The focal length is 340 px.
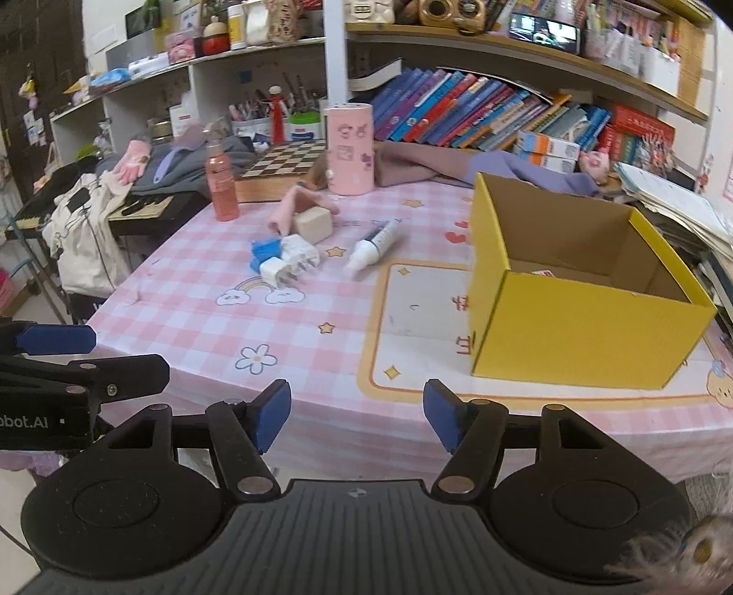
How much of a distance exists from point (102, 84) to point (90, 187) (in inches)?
18.14

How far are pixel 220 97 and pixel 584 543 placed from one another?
109.8cm

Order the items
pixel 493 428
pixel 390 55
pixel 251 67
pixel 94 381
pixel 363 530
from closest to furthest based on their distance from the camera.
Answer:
pixel 363 530
pixel 493 428
pixel 94 381
pixel 390 55
pixel 251 67

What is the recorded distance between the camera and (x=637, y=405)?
0.245 m

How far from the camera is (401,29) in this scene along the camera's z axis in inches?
20.20

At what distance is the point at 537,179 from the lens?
2.013 ft

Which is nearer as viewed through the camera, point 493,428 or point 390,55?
point 493,428

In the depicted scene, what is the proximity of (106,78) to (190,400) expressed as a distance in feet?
3.694

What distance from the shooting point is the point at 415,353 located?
0.315 metres

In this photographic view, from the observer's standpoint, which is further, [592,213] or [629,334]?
[592,213]

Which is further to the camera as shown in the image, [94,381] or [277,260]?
[277,260]

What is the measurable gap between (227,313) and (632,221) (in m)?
0.523

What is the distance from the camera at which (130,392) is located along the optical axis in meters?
0.123

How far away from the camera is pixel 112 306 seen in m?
0.375

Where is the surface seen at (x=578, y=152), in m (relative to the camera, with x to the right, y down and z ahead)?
(0.509, -0.348, 0.602)

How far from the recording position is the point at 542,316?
231mm

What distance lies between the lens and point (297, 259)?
401 millimetres

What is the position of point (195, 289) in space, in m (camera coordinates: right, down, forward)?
(-0.200, -0.020, 0.397)

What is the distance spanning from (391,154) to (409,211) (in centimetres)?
18.4

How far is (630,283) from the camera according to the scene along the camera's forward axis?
34.1 centimetres

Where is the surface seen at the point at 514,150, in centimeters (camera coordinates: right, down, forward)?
(36.5, -35.6, 66.8)

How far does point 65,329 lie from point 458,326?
33.9 centimetres

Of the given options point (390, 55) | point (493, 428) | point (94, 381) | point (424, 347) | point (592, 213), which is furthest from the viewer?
point (390, 55)
